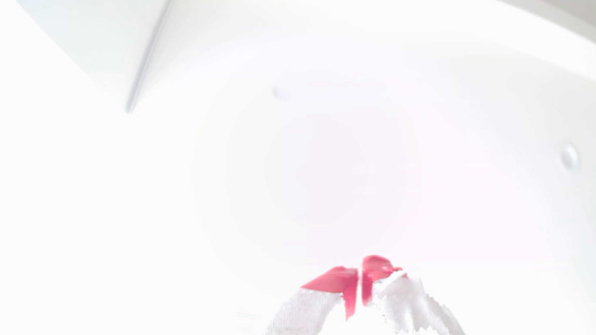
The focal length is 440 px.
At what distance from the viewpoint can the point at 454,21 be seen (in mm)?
233

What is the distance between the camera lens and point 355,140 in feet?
0.741

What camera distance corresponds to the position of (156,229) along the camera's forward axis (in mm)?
222

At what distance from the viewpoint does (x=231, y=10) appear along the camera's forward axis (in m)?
0.239

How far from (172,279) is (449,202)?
0.151 meters

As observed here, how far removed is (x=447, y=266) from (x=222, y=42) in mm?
172

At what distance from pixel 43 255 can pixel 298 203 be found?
0.523 feet

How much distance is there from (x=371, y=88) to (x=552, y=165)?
0.382ft

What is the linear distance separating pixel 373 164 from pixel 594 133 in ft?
0.494

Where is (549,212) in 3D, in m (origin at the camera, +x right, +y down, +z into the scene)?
(0.143, 0.025, 0.214)

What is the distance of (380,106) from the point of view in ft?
0.750

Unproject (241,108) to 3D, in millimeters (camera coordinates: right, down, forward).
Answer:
(-30, -31, 231)

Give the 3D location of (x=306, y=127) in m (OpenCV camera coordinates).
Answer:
(0.004, -0.021, 0.228)

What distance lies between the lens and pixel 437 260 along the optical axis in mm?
212

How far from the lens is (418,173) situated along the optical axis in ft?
0.727

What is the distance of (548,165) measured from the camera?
0.219 metres

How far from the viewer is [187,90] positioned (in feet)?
0.764

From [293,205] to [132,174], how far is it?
0.091m
